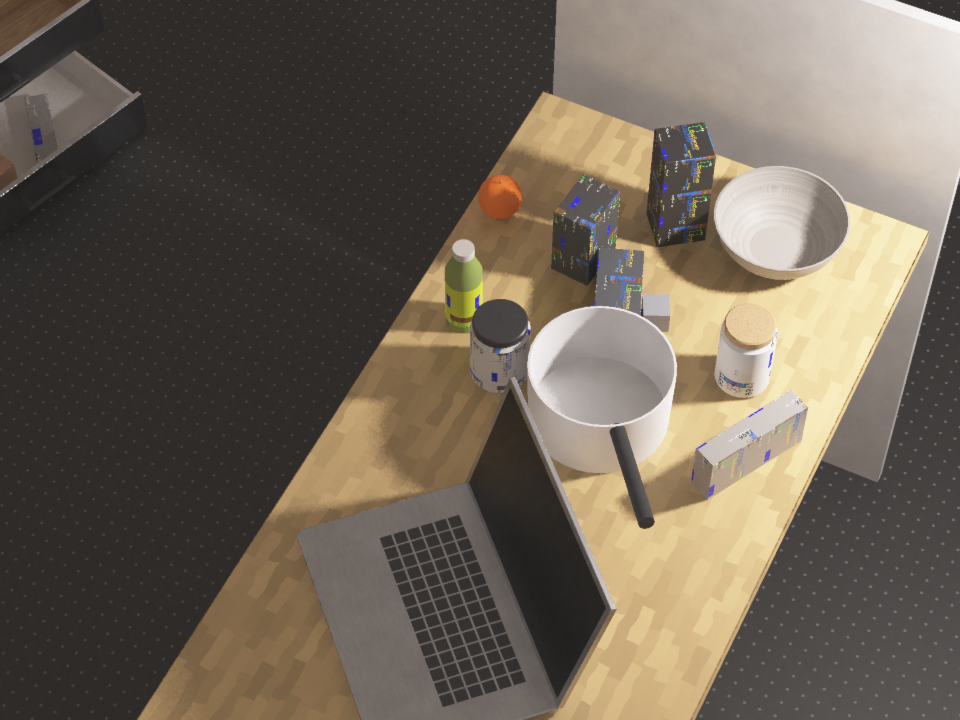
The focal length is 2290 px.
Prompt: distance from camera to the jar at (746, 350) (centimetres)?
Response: 309

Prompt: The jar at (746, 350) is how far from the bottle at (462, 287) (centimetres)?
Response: 40

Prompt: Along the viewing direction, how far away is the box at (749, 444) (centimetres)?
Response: 303

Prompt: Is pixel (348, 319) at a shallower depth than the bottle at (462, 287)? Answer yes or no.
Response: no

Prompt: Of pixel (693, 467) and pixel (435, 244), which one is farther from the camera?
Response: pixel (435, 244)

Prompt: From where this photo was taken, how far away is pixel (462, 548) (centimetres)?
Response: 302

